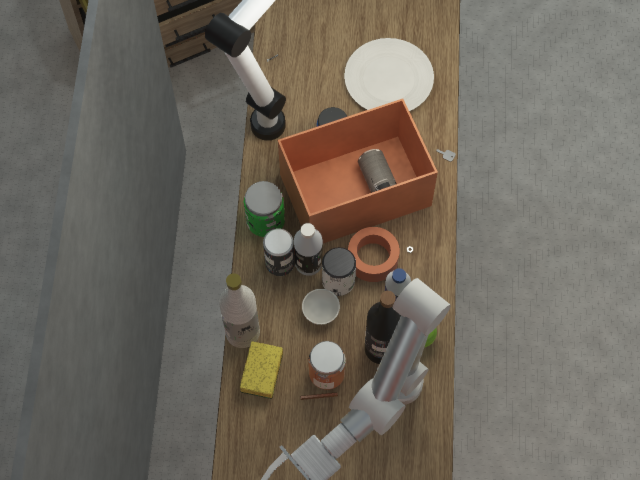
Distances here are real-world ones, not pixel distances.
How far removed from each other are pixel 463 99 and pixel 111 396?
1685 mm

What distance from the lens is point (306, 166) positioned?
2.90m

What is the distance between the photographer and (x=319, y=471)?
2.34 m

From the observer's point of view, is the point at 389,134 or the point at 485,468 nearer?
the point at 389,134

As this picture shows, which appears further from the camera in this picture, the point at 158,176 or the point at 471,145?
the point at 471,145

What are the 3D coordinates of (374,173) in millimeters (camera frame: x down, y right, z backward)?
(-152, 124, -2829)

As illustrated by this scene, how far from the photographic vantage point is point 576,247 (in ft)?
12.51

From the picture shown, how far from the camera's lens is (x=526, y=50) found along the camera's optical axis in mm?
4106

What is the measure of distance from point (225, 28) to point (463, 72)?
176.9cm

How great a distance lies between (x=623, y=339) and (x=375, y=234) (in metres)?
1.24

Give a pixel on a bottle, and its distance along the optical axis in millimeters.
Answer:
[380,326], 2523 millimeters

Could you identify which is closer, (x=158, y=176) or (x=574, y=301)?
(x=158, y=176)

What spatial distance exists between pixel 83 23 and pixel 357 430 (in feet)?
6.14

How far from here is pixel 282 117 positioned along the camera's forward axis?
2.92m

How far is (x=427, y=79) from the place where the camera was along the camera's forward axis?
9.799 ft

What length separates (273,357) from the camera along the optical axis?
2.68 meters

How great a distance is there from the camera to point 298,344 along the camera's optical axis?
8.948 feet

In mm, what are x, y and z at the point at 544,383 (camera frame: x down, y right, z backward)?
(421, 659, -3636)
